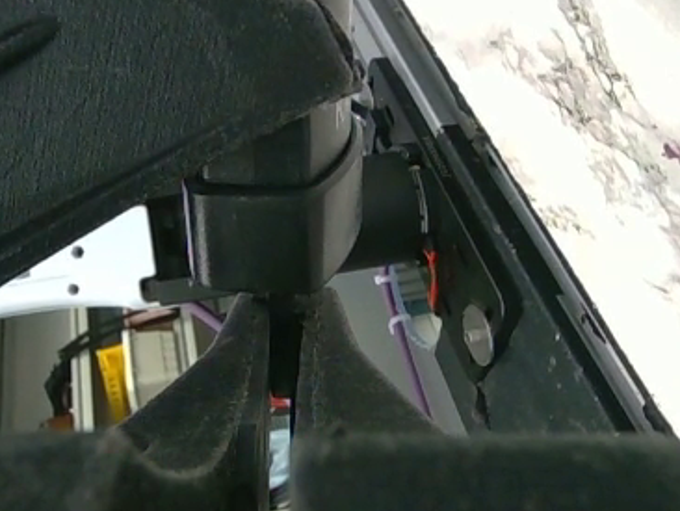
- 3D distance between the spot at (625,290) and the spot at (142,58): 21.0cm.
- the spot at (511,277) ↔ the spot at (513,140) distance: 6.4cm.
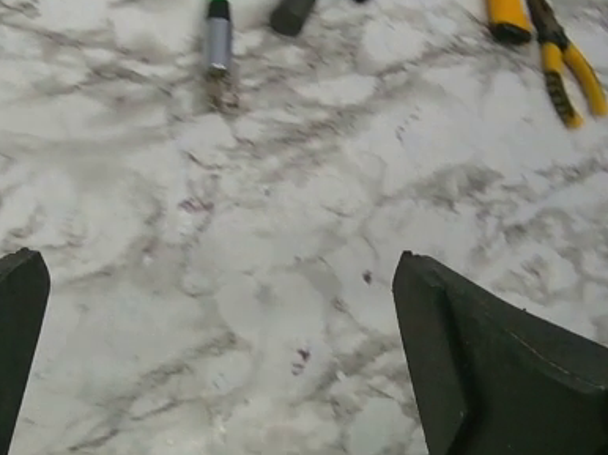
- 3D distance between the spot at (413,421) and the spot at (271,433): 11.7cm.
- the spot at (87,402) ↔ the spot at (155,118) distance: 19.3cm.
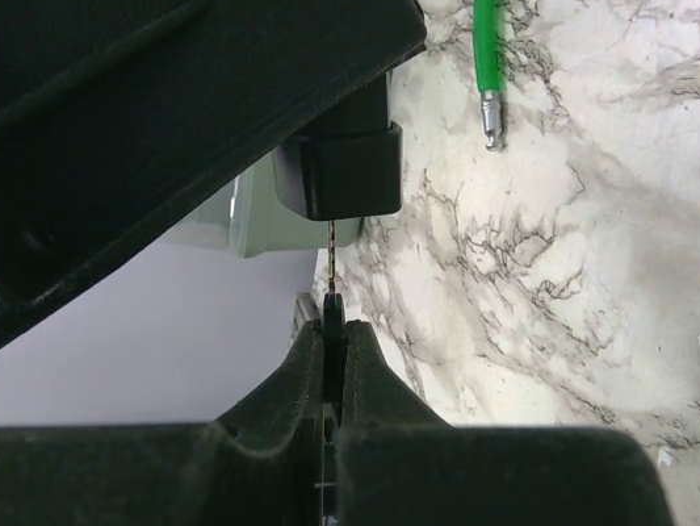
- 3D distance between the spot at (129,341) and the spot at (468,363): 53.3cm.
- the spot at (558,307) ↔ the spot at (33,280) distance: 21.0cm.
